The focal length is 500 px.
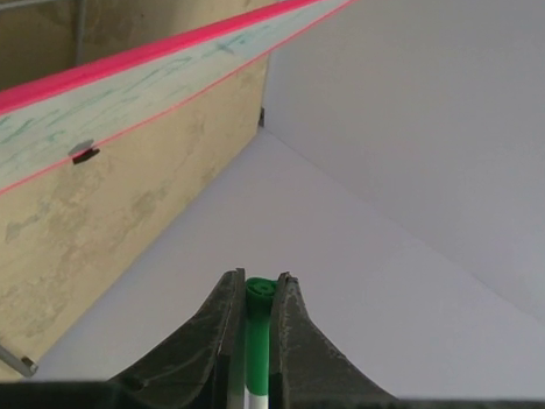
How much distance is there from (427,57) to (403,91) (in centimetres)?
8.0

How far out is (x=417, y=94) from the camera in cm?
71.3

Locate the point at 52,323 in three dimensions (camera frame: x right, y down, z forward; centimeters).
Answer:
(-32.7, 17.7, 75.4)

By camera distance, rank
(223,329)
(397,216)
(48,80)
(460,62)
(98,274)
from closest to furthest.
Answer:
(223,329) < (48,80) < (460,62) < (98,274) < (397,216)

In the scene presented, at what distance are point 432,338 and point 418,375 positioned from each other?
7.3 centimetres

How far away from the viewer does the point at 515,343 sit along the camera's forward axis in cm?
91.1

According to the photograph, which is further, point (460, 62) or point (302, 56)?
point (302, 56)

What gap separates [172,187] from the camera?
82.3 centimetres

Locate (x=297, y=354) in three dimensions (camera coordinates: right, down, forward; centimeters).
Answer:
(0.4, 2.6, 8.6)

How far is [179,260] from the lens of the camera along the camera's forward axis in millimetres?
914

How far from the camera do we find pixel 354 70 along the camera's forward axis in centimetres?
76.0

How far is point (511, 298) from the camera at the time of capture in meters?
0.919

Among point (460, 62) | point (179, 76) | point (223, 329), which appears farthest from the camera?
point (460, 62)

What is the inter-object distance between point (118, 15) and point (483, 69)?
0.431 m

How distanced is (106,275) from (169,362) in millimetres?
788

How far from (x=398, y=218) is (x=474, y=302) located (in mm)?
212

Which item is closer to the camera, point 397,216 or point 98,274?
point 98,274

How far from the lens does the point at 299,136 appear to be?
99.2 centimetres

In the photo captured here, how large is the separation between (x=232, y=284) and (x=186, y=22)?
0.478 meters

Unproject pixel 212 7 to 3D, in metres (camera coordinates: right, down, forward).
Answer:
(-0.068, -0.224, 0.569)

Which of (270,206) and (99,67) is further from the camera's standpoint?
(270,206)

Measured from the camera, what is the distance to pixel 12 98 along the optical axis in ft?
0.483

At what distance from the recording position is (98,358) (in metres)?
0.828
